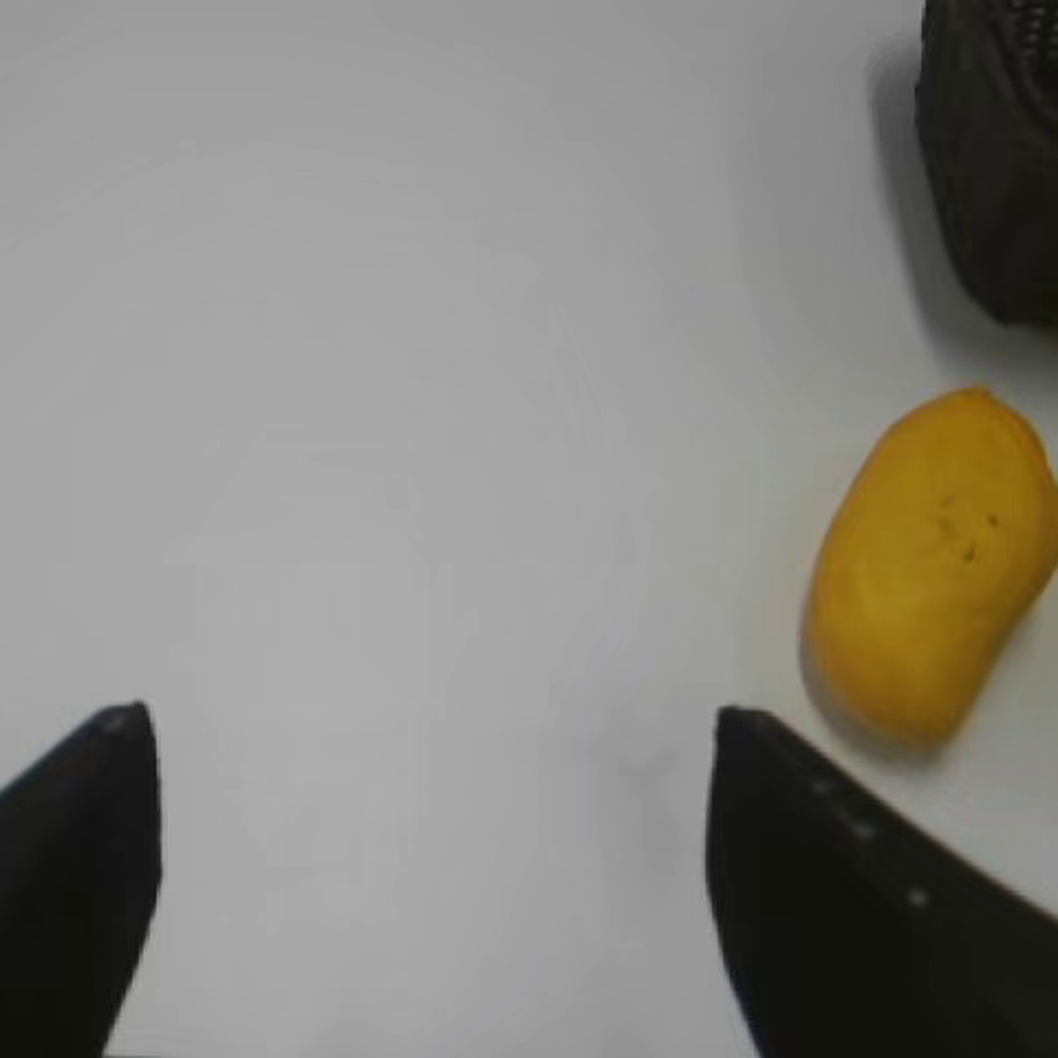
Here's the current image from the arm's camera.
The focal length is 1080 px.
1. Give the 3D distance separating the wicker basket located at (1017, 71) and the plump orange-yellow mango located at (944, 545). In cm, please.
They're about 17.2 centimeters apart.
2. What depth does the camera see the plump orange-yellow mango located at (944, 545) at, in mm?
It's 337 millimeters away.
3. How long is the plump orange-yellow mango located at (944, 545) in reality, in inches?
It comes to about 4.6 inches.
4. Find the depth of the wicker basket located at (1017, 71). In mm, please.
The depth is 376 millimeters.
